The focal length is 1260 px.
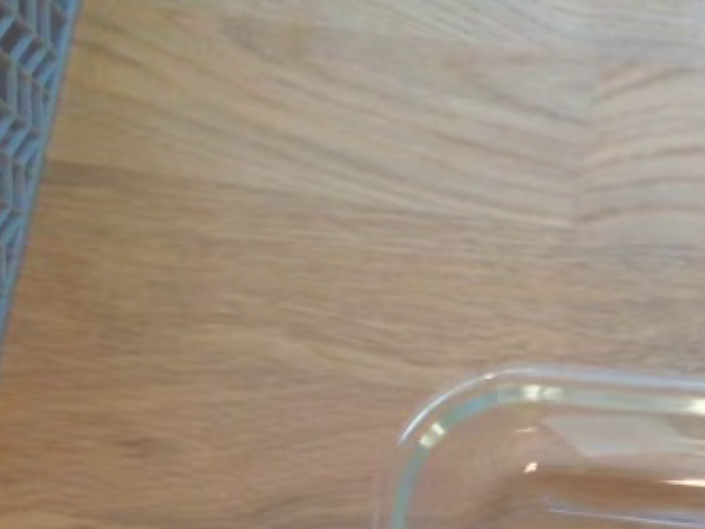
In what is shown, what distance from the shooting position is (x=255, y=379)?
356 mm

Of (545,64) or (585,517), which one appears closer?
(585,517)

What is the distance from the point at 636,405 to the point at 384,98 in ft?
0.374

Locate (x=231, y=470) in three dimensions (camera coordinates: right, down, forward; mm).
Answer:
(-33, 57, 350)

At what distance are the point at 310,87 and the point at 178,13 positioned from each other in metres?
0.047

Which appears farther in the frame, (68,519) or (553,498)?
(68,519)

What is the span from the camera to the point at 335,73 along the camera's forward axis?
0.374m

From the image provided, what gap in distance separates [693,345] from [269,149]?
133mm

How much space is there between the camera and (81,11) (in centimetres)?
39.6

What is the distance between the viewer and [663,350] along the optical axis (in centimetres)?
33.4

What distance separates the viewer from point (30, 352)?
371mm

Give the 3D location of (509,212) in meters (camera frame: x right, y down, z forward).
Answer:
(0.043, -0.015, 0.352)

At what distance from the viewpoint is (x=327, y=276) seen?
35.9cm

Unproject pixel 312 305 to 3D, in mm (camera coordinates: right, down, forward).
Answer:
(-11, 12, 358)

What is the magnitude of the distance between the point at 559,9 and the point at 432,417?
0.401 ft

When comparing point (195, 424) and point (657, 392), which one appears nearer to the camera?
point (657, 392)

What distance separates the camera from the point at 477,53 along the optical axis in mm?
366

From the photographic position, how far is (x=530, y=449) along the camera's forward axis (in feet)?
1.097

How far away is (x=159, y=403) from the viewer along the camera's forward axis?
36.0 cm

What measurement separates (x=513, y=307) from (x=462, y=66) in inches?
2.85

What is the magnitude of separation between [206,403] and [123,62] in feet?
0.347
